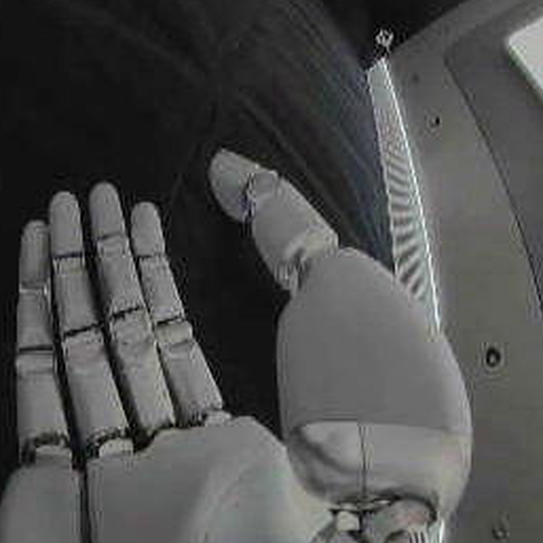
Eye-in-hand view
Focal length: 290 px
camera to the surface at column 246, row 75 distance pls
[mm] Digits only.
1009
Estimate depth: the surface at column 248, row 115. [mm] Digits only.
961
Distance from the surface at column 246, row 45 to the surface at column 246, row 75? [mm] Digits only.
161
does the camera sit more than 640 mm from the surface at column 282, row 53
yes
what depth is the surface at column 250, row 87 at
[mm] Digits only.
1007
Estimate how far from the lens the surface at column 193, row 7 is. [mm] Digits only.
854
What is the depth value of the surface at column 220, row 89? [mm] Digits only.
876
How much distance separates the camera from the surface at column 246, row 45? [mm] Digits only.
1058
